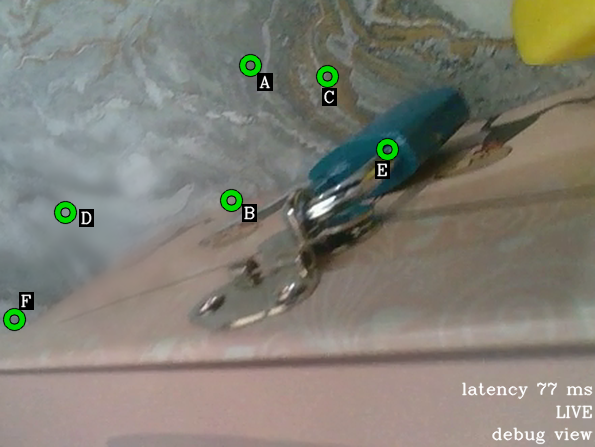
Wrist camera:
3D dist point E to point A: 6 centimetres
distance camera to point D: 23 centimetres
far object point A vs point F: point F
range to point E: 10 centimetres
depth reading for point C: 14 centimetres
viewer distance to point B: 17 centimetres
